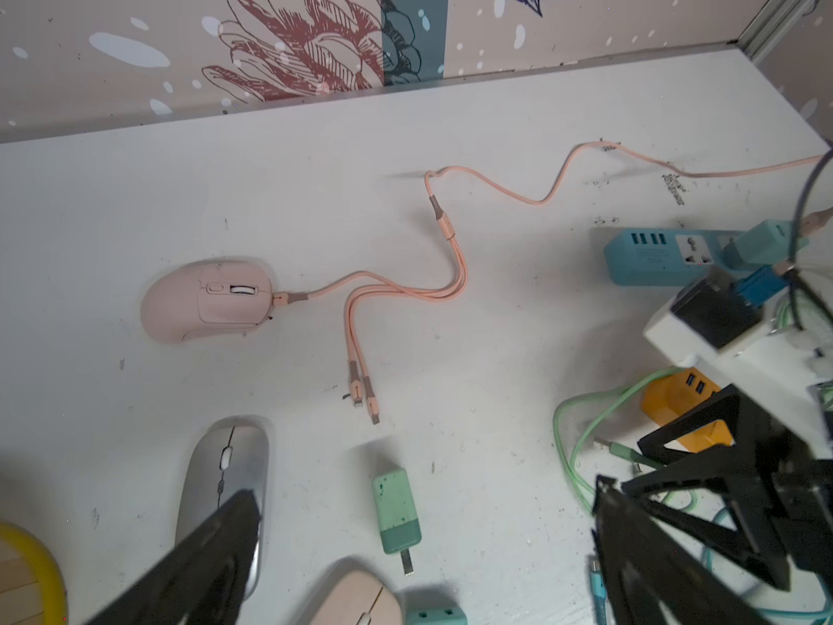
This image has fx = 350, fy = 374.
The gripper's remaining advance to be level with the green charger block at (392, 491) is 10.1 centimetres.
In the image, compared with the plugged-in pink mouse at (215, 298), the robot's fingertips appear lower.
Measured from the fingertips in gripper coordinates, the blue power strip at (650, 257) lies 23.1 centimetres to the right, 3.2 centimetres down and 27.7 centimetres forward.
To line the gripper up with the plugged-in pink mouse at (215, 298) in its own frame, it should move 17.3 centimetres to the left and 3.9 centimetres down.
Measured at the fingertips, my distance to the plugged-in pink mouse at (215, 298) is 26.8 centimetres.
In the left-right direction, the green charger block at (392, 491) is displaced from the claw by 2.2 centimetres to the left.
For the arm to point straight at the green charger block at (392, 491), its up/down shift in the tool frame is 13.0 centimetres down.
